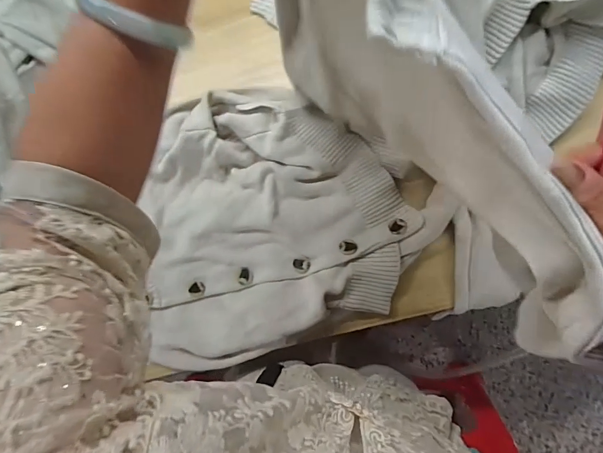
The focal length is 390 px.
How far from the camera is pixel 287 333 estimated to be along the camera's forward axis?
0.597 meters

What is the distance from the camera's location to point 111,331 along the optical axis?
22.9cm

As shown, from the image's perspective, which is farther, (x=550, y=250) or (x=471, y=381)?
(x=471, y=381)

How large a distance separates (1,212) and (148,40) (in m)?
0.137

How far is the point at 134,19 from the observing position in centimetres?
22.6

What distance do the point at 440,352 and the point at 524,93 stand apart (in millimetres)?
935

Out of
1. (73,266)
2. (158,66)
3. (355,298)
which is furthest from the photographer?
(355,298)

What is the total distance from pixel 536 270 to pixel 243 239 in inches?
16.85

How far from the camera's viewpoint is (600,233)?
0.767 feet

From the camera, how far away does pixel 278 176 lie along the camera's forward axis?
590 mm

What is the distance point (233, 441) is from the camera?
0.227m

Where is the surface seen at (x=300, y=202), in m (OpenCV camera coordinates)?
(-0.002, -0.037, 0.600)

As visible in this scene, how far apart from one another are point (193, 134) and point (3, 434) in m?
0.482

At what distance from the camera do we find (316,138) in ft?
1.968

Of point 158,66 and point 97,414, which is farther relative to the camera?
point 158,66

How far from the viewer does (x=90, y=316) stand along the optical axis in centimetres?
21.6

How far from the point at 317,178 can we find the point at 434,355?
92.9 cm

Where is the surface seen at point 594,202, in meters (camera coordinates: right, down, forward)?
(0.173, -0.014, 0.239)

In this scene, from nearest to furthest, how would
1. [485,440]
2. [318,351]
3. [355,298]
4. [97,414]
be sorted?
1. [97,414]
2. [355,298]
3. [485,440]
4. [318,351]

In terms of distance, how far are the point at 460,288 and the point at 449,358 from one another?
0.785 m

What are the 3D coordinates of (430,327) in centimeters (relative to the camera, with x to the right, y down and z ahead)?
(41.7, 32.7, 128.7)

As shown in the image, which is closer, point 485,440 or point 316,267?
point 316,267

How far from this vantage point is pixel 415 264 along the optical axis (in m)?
0.608
